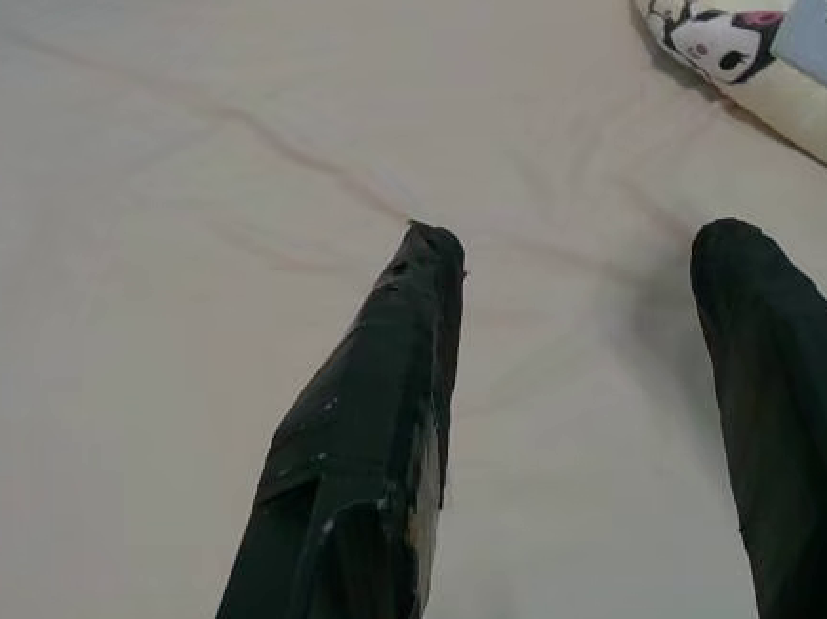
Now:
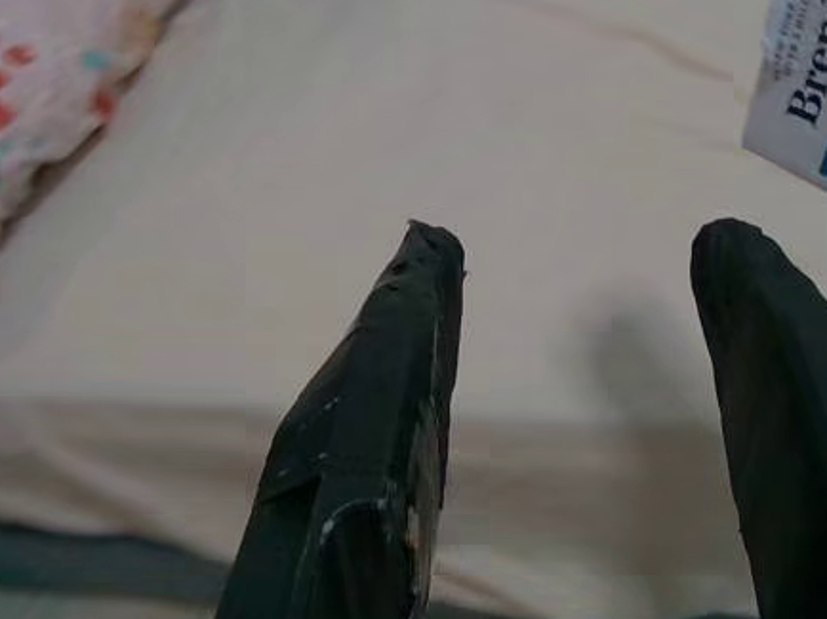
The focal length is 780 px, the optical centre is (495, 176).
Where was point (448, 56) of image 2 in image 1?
[3, 145]
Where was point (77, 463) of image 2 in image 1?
out of view
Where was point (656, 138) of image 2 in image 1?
[210, 257]
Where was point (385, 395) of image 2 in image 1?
on the gripper
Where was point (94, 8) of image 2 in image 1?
out of view
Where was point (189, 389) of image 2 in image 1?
out of view
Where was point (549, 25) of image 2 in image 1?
[141, 101]
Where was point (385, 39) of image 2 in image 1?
out of view
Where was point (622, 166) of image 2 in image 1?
[151, 302]
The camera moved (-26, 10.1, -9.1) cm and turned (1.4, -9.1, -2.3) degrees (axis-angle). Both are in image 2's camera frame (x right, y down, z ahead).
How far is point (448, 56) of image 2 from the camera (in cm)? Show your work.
Match in image 1: (3, 145)
Lens distortion: small
With the camera's turn undone = (3, 145) rotated by (-1.4, 9.1, 2.3) degrees = (163, 150)
Disparity in x = 163 - 448 = -285 px
Pixels from centre = 163 - 495 = -332 px
Depth = (focal length · move right - pixels from centre · move ahead) / disparity = (780 · (-26) - (-332) · (-9.1)) / (-285) = (-20280 - 3021.2) / (-285) = -23301.2 / (-285) = 81.8 cm
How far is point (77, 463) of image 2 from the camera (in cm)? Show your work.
Match in image 1: out of view, so can't triangulate
Estimated depth ≈ 56.5 cm
